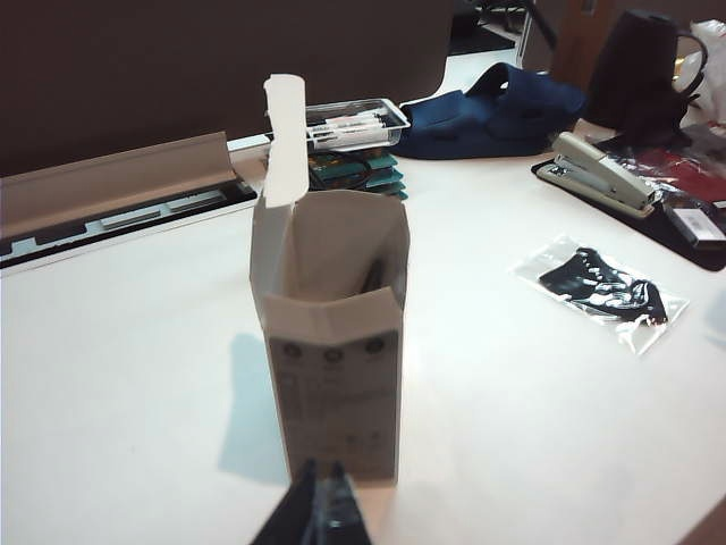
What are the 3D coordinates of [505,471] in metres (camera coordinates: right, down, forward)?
(0.102, 0.152, 0.397)

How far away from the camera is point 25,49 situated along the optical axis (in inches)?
22.12

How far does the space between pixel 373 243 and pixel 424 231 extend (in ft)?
0.864

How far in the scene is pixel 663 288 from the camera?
0.574 meters

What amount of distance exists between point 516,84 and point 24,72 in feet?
2.056

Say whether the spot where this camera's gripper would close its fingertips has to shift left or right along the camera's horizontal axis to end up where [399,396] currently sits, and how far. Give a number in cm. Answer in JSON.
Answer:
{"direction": "right", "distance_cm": 2.6}

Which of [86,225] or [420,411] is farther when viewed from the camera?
[86,225]

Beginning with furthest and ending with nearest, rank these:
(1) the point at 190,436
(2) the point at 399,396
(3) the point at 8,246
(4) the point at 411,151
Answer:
(4) the point at 411,151 > (3) the point at 8,246 > (1) the point at 190,436 > (2) the point at 399,396

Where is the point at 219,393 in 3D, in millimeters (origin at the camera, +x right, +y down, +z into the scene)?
(-131, 102, 443)

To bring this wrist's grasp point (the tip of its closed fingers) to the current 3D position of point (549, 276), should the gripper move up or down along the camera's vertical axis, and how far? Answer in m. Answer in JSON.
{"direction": "up", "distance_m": 0.035}

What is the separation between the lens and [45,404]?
427 millimetres

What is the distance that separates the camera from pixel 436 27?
849 millimetres

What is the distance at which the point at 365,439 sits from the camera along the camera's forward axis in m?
0.342

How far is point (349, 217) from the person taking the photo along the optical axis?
369 mm

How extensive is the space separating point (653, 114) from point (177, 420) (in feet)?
2.730

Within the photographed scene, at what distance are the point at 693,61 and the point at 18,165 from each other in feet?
3.472

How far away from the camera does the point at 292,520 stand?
0.080 meters

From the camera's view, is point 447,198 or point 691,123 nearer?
point 447,198

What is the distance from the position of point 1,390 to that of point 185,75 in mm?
434

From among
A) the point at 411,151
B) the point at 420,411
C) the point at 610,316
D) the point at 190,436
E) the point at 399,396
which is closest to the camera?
the point at 399,396

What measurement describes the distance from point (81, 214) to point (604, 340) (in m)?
0.621

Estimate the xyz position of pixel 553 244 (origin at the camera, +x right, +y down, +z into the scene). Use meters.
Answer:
(0.220, -0.036, 0.631)

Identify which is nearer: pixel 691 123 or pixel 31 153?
pixel 31 153

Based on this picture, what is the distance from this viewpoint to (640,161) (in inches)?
31.03

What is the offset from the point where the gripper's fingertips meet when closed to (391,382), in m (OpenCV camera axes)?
(0.021, 0.027, 0.213)

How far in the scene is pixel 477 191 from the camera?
0.723m

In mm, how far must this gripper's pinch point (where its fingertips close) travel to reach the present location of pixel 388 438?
261
